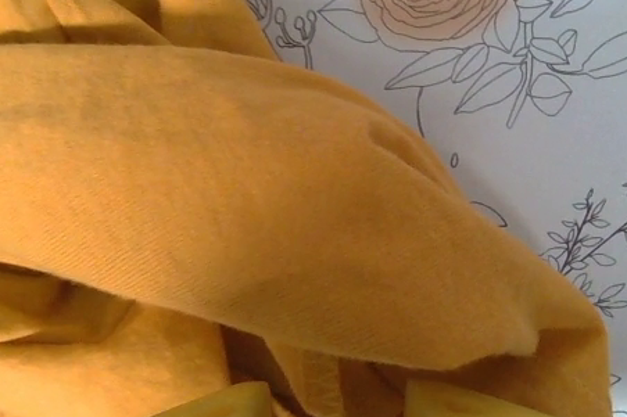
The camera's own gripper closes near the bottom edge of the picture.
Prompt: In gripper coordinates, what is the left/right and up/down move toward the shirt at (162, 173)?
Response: 2.7 cm left; 4.0 cm up

